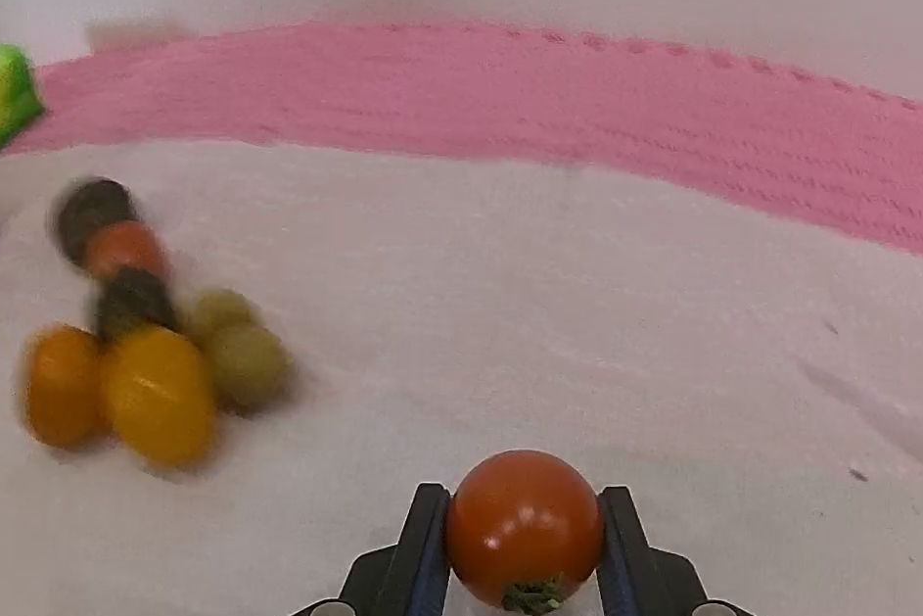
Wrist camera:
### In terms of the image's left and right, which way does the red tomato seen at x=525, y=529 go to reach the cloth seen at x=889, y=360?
Right.

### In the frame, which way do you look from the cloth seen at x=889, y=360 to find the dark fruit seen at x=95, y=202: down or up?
Up.

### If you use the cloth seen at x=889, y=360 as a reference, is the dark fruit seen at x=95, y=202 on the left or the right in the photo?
Left.

